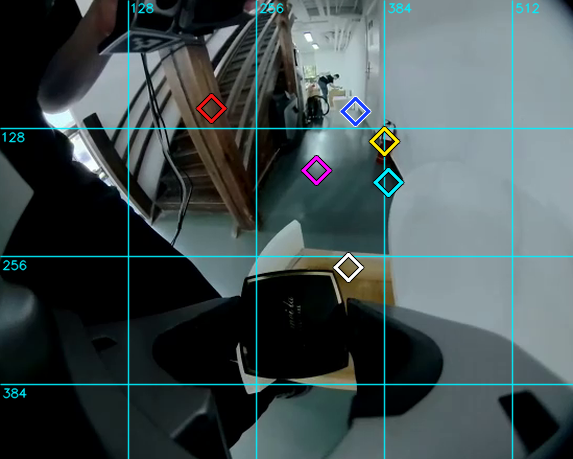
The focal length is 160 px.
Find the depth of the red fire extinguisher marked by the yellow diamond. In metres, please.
1.36

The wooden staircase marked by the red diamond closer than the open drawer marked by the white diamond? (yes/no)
No

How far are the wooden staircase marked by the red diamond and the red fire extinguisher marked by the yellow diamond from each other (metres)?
1.63

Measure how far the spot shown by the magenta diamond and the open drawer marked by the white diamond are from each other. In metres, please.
1.54

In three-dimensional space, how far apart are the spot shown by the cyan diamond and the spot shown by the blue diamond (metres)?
3.21

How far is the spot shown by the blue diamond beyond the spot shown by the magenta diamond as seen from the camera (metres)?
1.55

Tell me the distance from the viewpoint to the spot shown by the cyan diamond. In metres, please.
1.34

